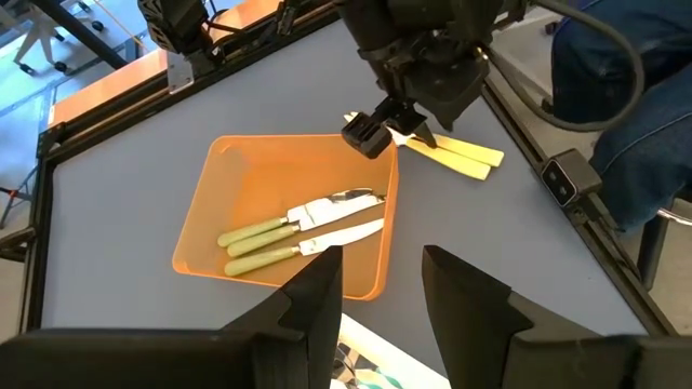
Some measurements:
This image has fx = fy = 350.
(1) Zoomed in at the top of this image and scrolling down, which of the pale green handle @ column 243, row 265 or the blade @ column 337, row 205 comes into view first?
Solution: the blade
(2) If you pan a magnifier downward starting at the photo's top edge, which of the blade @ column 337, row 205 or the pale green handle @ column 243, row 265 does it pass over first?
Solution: the blade
